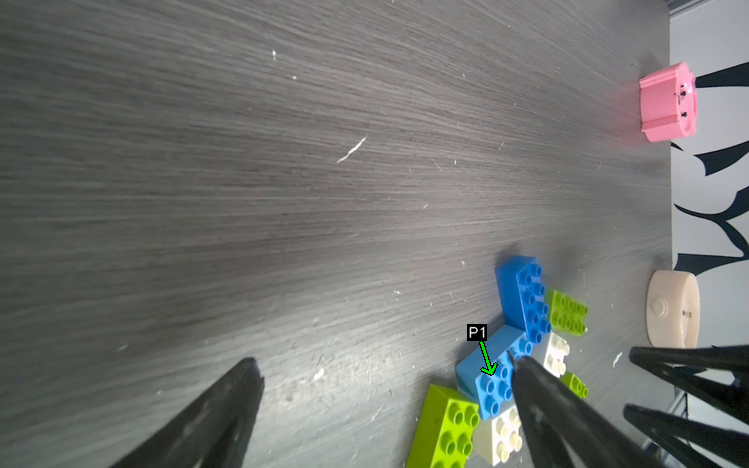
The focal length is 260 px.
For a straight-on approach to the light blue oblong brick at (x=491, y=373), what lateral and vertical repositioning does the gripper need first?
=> The in-plane displacement between the gripper axis and the light blue oblong brick at (x=491, y=373) amounts to 75 millimetres right and 79 millimetres down.
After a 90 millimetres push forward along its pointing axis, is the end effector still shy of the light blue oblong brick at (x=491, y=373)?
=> nope
